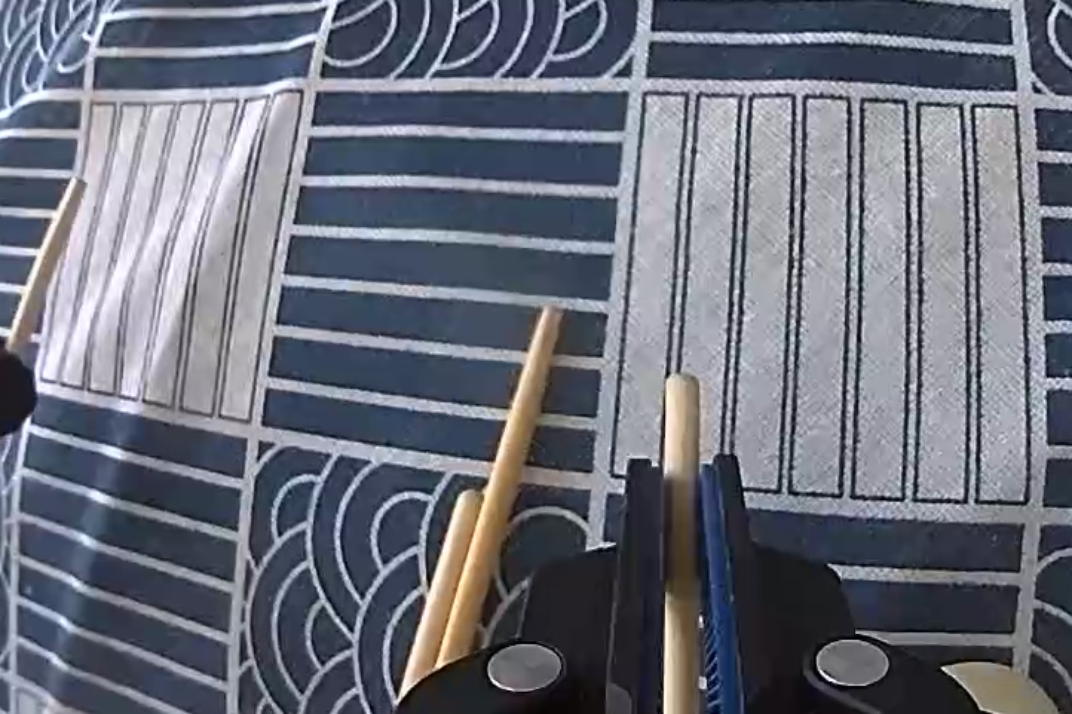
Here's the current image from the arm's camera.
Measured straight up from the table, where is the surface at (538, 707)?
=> 7.8 cm.
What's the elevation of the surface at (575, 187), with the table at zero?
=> 0.0 cm.
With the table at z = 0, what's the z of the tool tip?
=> 2.3 cm.
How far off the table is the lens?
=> 15.5 cm.
